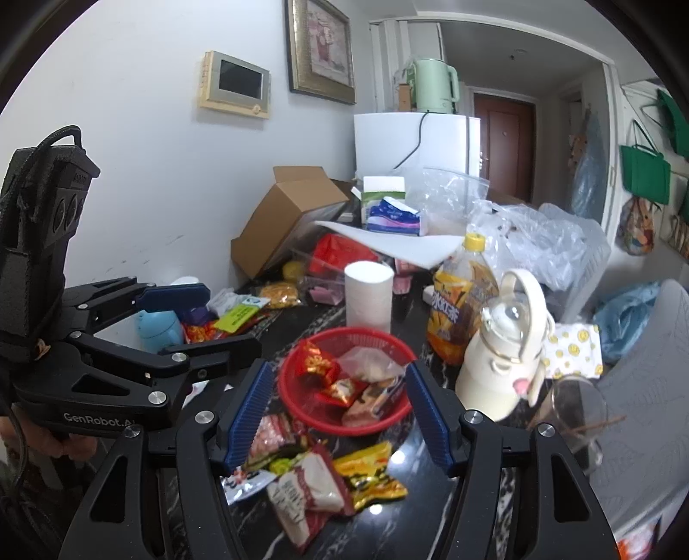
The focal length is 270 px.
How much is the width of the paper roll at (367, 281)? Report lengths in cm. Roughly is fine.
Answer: 7
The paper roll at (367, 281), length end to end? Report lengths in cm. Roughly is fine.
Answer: 10
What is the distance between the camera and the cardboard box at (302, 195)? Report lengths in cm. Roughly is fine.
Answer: 52
